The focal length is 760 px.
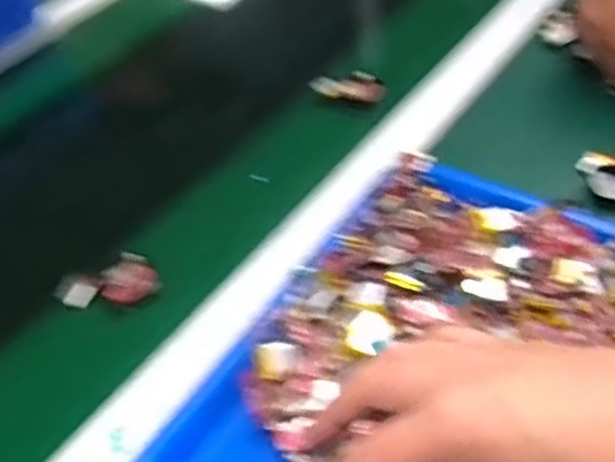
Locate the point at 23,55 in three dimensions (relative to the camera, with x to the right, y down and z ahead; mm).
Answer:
(-287, -179, 782)

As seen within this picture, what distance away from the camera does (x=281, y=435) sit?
1.342 ft

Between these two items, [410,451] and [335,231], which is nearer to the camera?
[410,451]

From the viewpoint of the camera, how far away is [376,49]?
1.338 m

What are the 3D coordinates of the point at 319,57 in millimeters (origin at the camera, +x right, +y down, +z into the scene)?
(22, -313, 1359)

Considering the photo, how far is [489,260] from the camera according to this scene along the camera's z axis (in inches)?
18.64

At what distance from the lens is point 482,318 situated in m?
0.426

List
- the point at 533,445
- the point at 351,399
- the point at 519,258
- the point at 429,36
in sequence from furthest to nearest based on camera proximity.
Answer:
the point at 429,36 > the point at 519,258 > the point at 351,399 > the point at 533,445

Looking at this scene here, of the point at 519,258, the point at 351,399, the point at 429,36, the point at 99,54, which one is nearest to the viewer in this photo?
the point at 351,399

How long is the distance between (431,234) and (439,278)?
36mm

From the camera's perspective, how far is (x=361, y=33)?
1.328 meters

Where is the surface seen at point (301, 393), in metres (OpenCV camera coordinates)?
(-0.003, 0.087, 0.410)

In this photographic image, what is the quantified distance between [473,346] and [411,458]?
0.180 feet

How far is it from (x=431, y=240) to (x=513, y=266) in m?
0.055

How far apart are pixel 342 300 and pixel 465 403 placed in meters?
0.168

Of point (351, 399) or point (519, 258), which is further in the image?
point (519, 258)

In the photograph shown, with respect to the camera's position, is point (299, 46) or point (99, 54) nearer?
point (99, 54)

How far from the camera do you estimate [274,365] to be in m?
0.421

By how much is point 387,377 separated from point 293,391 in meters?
0.094

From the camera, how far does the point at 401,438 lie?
12.23 inches

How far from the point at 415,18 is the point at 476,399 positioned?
1.128 meters

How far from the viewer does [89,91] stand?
797mm

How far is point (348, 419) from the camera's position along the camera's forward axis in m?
0.346
